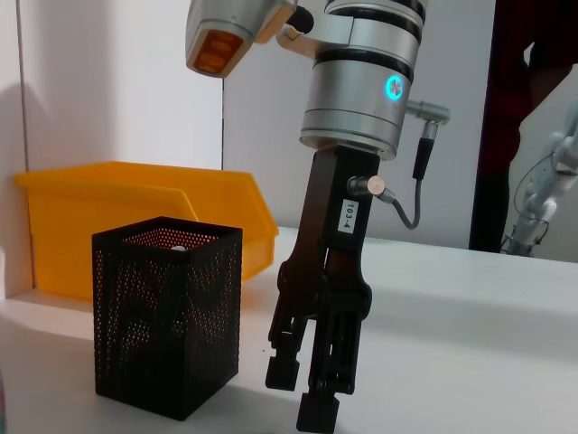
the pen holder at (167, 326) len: 13.8 centimetres.
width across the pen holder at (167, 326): 9.8 centimetres.
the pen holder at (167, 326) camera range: 33.4 centimetres.
